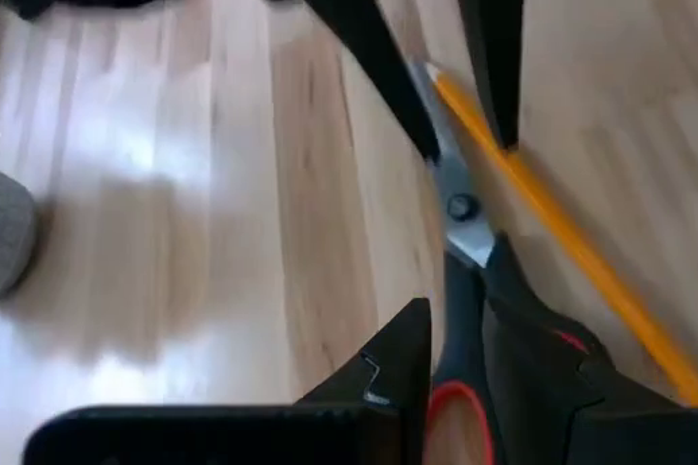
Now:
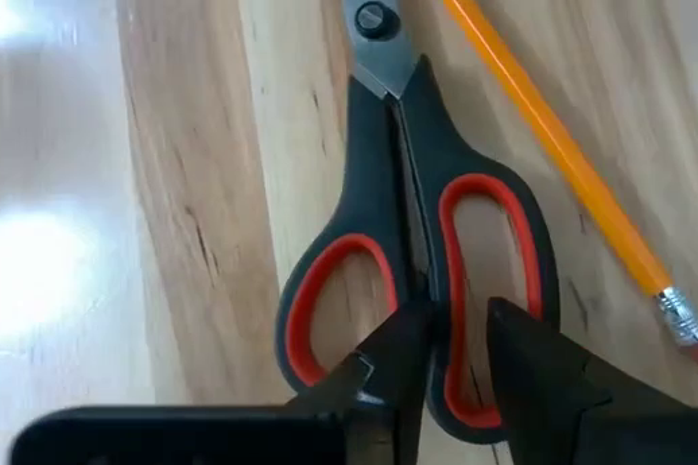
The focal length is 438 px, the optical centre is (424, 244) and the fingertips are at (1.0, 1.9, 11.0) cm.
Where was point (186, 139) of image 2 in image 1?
[323, 295]
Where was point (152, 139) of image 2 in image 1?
[300, 294]
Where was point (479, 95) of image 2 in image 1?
[547, 256]
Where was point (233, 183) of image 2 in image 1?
[357, 335]
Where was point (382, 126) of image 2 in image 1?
[470, 287]
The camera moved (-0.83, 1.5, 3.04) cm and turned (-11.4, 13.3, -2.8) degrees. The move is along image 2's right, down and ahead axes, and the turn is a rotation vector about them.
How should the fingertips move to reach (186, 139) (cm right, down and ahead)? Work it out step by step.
Same point in image 1: (323, 295)
Lens distortion: small
Corrected for the turn = (323, 295) rotated by (11.4, -13.3, 2.8) degrees = (207, 200)
Parallax in y = 200 - 139 = 61 px
Pixels from centre = 200 - 244 = -44 px
Depth = (focal length * move down - pixels from centre * move ahead) / parallax = (438 * 1.5 - (-44) * 3.04) / 61 = (657 - (-133.76)) / 61 = 790.76 / 61 = 13.0 cm
Right of the camera = (x - centre x) * depth / focal length = (186 - 424) * 13.0 / 438 = -7.1 cm
Down from the camera = (y - centre y) * depth / focal length = (139 - 244) * 13.0 / 438 = -3.1 cm
From the fingertips = (right, down, depth) - fingertips = (-7.1, -3.1, 13.0) - (1.0, 1.9, 11.0) = (-8.1, -5.0, 2.0) cm
Between the fingers? no
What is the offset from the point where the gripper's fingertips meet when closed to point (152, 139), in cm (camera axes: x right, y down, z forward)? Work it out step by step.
Same point in image 1: (300, 294)
Lens distortion: small
Corrected for the turn = (300, 294) rotated by (11.4, -13.3, 2.8) degrees = (180, 197)
Parallax in y = 197 - 139 = 58 px
Pixels from centre = 197 - 244 = -47 px
Depth = (focal length * move down - pixels from centre * move ahead) / parallax = (438 * 1.5 - (-47) * 3.04) / 58 = (657 - (-142.88)) / 58 = 799.88 / 58 = 13.8 cm
Right of the camera: about -8.7 cm
Down from the camera: about -3.4 cm
From the fingertips = (right, down, depth) - fingertips = (-8.7, -3.4, 13.8) - (1.0, 1.9, 11.0) = (-9.7, -5.3, 2.8) cm
Between the fingers? no
